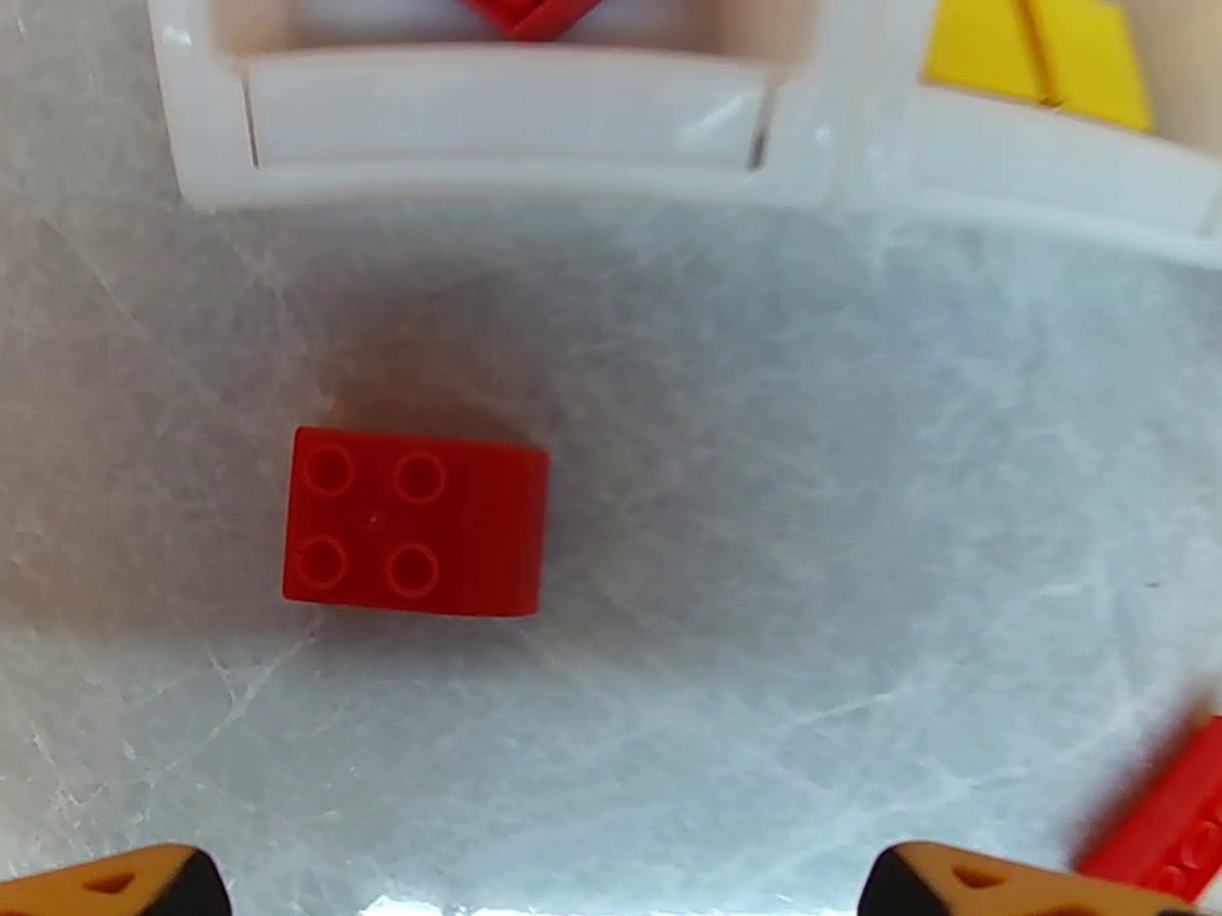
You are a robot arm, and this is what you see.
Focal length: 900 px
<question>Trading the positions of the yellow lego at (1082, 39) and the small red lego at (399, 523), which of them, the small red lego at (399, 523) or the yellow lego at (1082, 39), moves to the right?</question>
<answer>The small red lego</answer>
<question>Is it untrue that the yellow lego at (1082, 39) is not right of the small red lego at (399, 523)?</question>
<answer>Yes</answer>
